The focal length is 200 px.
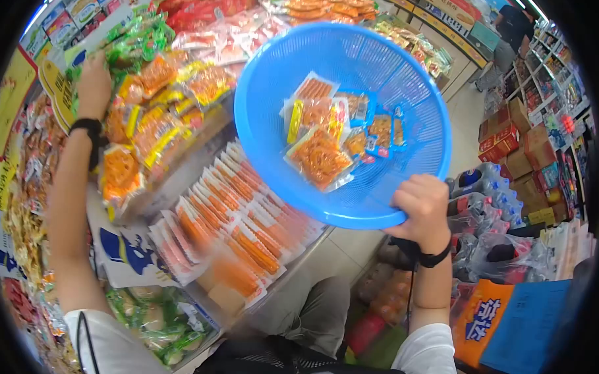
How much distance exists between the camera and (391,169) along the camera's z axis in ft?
1.175

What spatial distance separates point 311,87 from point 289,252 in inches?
11.99

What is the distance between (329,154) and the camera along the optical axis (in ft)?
1.075

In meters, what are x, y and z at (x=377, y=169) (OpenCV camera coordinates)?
(0.144, -0.033, 0.352)

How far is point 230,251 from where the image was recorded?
1.034 ft

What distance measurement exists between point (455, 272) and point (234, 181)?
2.478 feet

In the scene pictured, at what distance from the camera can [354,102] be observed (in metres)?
0.355

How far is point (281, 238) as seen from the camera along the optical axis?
32.0 centimetres

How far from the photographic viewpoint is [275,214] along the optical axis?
32.9 centimetres

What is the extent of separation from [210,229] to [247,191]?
92 mm

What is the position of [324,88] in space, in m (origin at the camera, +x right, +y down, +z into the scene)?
(0.050, -0.190, 0.356)

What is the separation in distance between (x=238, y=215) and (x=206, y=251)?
9.5 centimetres

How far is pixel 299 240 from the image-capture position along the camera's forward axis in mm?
321

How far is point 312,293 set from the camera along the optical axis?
0.671 metres

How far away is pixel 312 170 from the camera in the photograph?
328 mm

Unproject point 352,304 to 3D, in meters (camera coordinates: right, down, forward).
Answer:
(0.291, 0.637, 0.939)

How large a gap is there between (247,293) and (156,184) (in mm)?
248
